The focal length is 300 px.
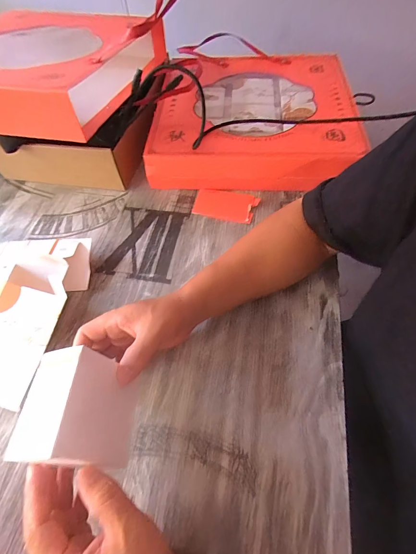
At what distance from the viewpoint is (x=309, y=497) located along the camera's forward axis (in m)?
0.300

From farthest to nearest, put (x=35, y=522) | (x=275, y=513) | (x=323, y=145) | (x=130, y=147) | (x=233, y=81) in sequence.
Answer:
(x=233, y=81) > (x=130, y=147) > (x=323, y=145) > (x=275, y=513) > (x=35, y=522)

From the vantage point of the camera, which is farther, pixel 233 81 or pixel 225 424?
pixel 233 81

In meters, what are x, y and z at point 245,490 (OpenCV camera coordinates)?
(0.039, 0.221, 0.306)

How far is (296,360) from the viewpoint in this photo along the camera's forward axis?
373mm

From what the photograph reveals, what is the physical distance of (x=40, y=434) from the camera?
22.6 cm

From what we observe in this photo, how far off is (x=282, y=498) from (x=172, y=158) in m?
0.482

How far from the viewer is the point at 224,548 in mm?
283

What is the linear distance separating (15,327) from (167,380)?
0.200 metres

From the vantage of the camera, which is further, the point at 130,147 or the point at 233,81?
the point at 233,81

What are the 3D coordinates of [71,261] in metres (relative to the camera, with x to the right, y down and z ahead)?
(-0.199, -0.022, 0.431)

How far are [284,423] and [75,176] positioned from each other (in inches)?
20.52

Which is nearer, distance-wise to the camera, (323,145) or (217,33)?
(323,145)

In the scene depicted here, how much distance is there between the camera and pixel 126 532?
0.698 feet

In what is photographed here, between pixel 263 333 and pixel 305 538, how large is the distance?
0.684 feet

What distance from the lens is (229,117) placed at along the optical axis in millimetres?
562

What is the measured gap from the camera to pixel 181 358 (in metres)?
0.380

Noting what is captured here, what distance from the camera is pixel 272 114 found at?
568 millimetres

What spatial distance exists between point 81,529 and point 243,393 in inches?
7.77

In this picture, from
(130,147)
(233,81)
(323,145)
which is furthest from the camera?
(233,81)

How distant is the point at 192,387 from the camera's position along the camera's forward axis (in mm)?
360

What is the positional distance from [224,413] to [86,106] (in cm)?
51.7

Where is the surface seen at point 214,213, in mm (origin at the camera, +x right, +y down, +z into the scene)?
(12, -125, 582)
